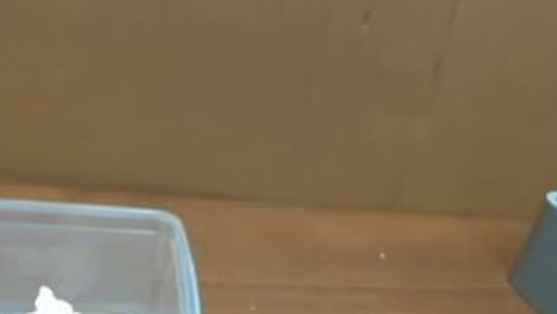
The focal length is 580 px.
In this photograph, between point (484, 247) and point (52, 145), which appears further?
point (484, 247)

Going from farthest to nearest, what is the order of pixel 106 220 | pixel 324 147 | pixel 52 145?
pixel 324 147 → pixel 52 145 → pixel 106 220

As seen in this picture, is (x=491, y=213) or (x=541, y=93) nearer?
(x=541, y=93)

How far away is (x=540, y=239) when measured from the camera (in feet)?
1.965

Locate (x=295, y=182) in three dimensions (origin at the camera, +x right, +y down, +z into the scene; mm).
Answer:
(19, 31, 694)

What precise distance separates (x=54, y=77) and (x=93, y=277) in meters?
0.253

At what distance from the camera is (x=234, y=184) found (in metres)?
0.679

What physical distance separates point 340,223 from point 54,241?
358 millimetres

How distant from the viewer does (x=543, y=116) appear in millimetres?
722

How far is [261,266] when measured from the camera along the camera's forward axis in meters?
0.570

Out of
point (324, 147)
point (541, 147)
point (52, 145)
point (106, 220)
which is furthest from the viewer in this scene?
point (541, 147)

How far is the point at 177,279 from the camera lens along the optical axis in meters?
0.374

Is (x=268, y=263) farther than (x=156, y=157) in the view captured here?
No

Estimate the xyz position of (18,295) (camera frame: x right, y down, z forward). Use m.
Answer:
(-0.195, 0.103, 0.424)

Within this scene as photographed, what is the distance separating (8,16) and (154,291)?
317 millimetres

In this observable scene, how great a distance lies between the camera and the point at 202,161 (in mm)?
659

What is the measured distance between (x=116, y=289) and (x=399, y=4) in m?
0.408

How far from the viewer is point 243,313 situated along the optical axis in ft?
1.638

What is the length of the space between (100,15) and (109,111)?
103 millimetres

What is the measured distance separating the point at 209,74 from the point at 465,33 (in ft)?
0.940

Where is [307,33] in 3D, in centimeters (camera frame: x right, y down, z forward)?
(3.0, -13.2, 61.6)

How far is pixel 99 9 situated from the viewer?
567 mm

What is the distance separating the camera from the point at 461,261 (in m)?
0.651
